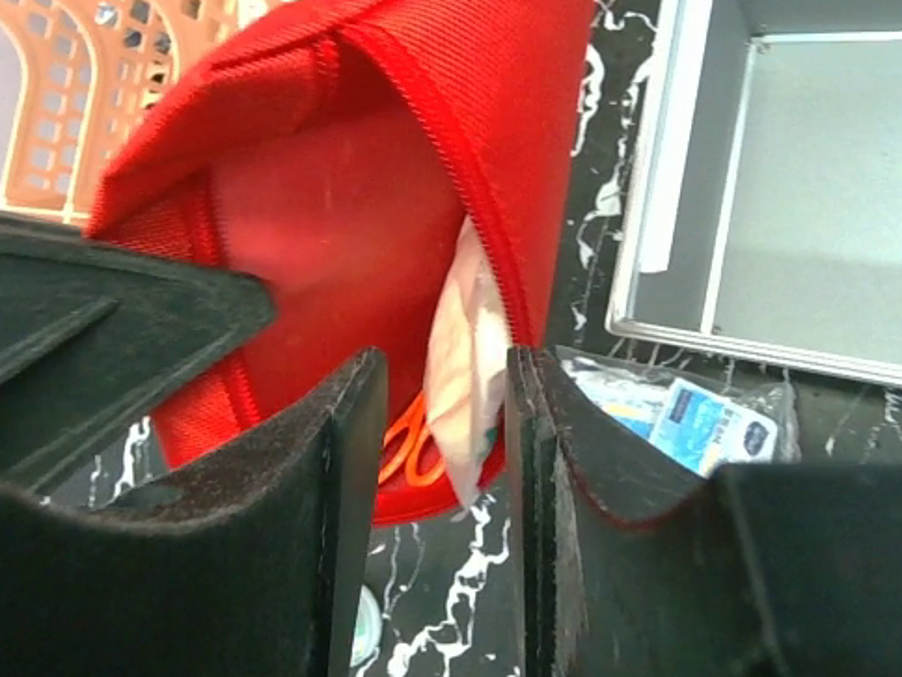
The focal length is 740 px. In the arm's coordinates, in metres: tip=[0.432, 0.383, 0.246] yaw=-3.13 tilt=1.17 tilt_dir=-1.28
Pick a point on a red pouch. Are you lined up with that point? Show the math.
Red pouch: pixel (315, 159)
Spot straight below the gripper: (707, 398)
Error right in the image ~ -0.025 m
Error up in the image ~ 0.043 m
Image right, in the arm's axes = (cos(yaw), sin(yaw)) = (cos(-3.13), sin(-3.13)) = (-1.000, -0.012)
Image up, in the arm's axes = (-sin(yaw), cos(yaw)) = (0.012, -1.000)
Move = error right * image right + error up * image up = -0.025 * (-1.000, -0.012) + 0.043 * (0.012, -1.000) = (0.026, -0.043) m
New position = tip + move = (0.432, 0.383) + (0.026, -0.043) = (0.458, 0.340) m
Distance to move = sqrt(0.026**2 + (-0.043)**2) = 0.050 m
Lined up (within 0.02 m)? 0.050 >= 0.02, so no
